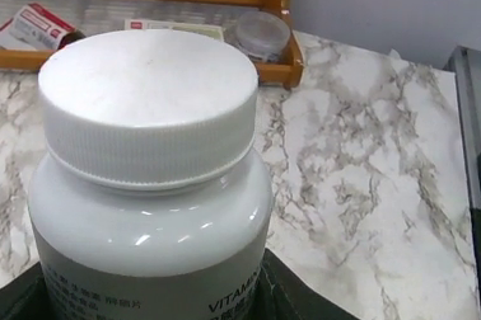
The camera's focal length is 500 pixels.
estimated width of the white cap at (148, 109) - 3.5cm
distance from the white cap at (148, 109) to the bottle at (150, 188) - 1.3cm
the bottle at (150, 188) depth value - 8.0cm
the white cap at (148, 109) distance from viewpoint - 7.7cm
